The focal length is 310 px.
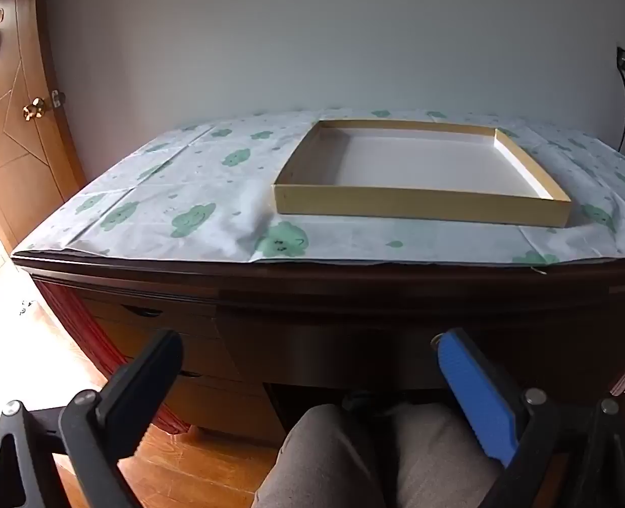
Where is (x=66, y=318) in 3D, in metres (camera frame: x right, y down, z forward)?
(-0.456, 0.125, 0.434)

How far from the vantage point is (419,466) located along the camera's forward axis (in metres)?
0.289

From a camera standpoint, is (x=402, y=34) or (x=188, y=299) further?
(x=402, y=34)

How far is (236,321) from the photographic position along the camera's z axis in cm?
27.9

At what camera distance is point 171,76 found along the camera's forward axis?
65.8cm

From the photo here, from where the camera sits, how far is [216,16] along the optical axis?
21.85 inches

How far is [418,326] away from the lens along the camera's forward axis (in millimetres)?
246

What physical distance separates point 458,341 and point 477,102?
0.739 m

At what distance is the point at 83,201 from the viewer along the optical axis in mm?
407

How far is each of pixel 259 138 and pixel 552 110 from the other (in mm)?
753

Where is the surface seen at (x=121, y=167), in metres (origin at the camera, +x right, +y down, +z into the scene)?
(-0.377, -0.168, 0.512)

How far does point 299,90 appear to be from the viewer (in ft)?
2.179

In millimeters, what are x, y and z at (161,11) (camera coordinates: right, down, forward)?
(-387, -616, 539)

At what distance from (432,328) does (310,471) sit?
0.217 metres

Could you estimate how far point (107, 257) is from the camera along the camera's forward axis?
0.893 feet

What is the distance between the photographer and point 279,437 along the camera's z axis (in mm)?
616

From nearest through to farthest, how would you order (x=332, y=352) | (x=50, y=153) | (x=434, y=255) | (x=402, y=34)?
(x=434, y=255) < (x=332, y=352) < (x=402, y=34) < (x=50, y=153)

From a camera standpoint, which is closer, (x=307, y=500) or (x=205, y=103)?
(x=307, y=500)

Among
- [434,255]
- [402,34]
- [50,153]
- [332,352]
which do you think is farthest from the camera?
[50,153]

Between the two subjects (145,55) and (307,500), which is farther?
(145,55)

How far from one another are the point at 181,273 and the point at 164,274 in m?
0.021

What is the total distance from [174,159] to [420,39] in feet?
1.926

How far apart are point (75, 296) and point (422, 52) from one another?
0.870m
